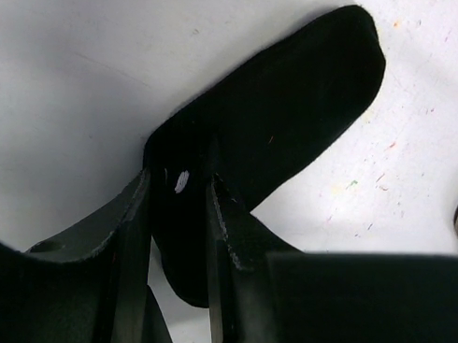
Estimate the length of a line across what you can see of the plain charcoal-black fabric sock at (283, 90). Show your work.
Actual span ≈ 14.6 cm
Endpoints: (158, 246), (352, 6)
Apparent span = √((352 − 158)² + (246 − 6)²) = 309 px
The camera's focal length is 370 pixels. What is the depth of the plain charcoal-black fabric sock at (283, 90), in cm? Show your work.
Depth = focal length × actual span / apparent span = 370 × 14.6 / 309 = 17.5 cm
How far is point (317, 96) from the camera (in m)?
0.187
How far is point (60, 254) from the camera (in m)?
0.066
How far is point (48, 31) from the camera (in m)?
0.119
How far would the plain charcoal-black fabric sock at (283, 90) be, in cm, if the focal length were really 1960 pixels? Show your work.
Depth = focal length × actual span / apparent span = 1960 × 14.6 / 309 = 92.6 cm
